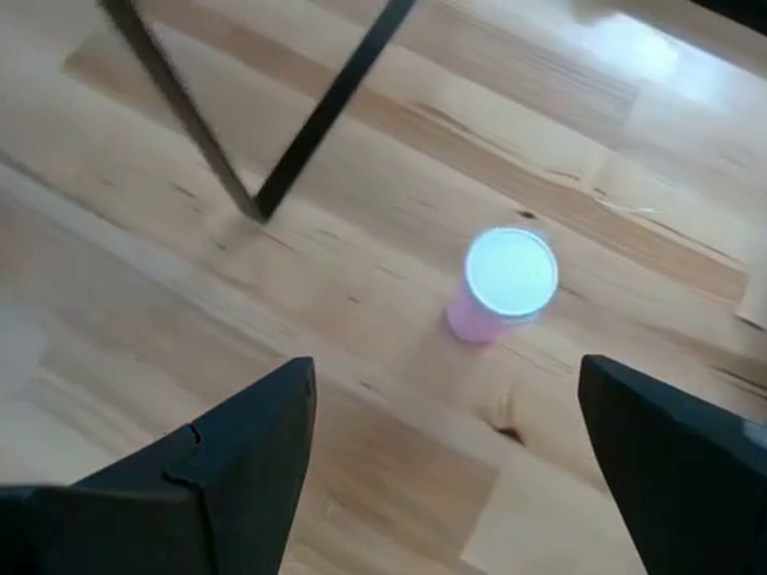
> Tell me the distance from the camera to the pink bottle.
148 mm
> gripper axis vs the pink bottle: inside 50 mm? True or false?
True
